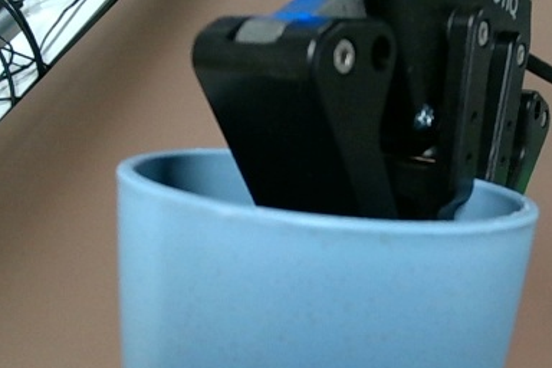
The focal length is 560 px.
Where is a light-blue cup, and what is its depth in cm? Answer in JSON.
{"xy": [314, 355], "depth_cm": 8.4}
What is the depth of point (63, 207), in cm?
62.6
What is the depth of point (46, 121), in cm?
69.5
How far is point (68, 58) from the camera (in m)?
0.769
